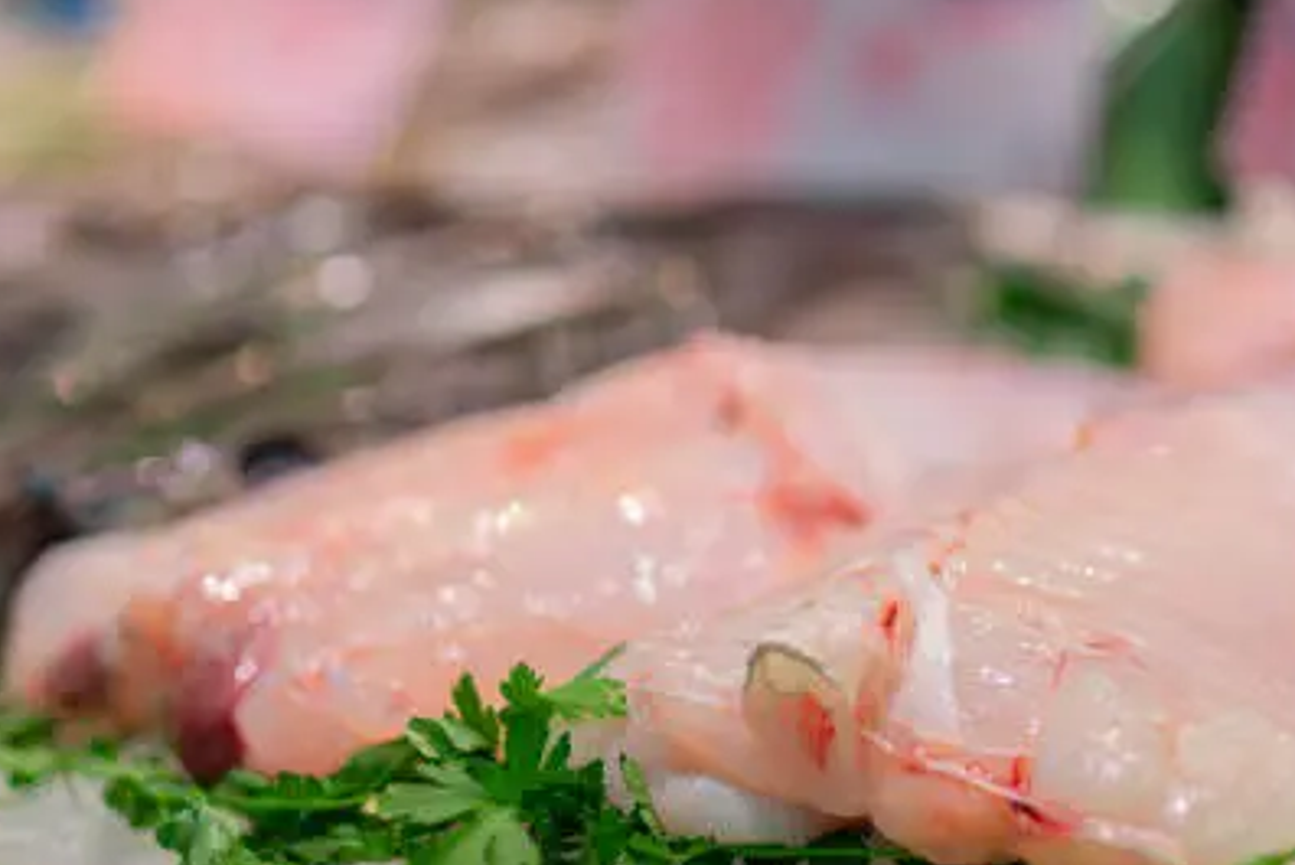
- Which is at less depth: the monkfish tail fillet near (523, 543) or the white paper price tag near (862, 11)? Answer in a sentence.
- Out of the monkfish tail fillet near (523, 543) and the white paper price tag near (862, 11), closest to the camera is the monkfish tail fillet.
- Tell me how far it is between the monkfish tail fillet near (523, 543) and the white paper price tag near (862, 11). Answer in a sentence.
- The vector from the monkfish tail fillet near (523, 543) to the white paper price tag near (862, 11) has a length of 353 millimeters.
